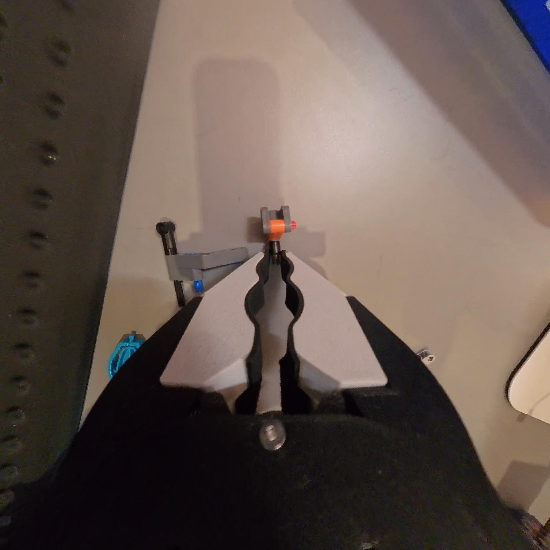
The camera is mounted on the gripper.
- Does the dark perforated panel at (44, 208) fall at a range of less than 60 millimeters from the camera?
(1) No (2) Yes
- 1
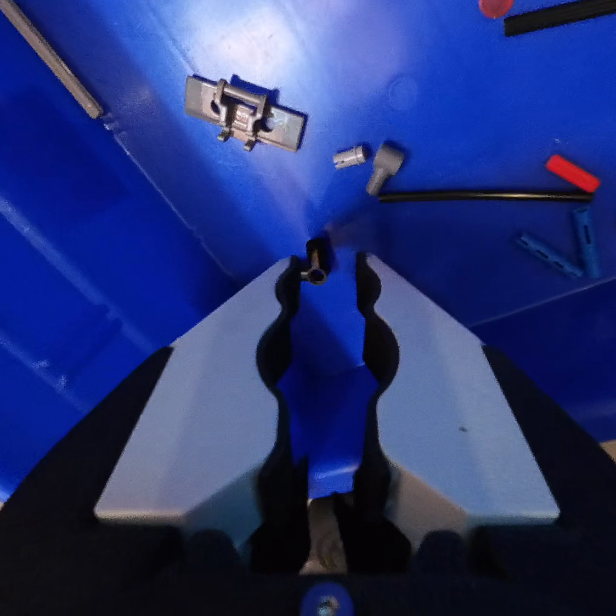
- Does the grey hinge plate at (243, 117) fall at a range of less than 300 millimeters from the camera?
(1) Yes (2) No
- 1
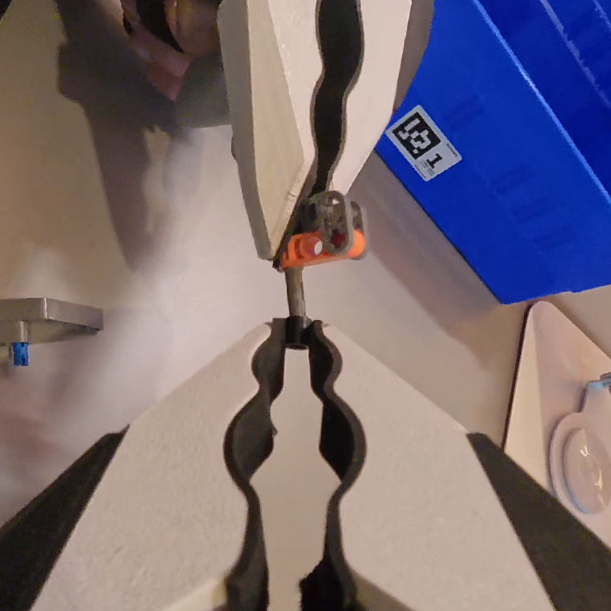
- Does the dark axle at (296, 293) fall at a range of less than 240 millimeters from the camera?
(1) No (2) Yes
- 2
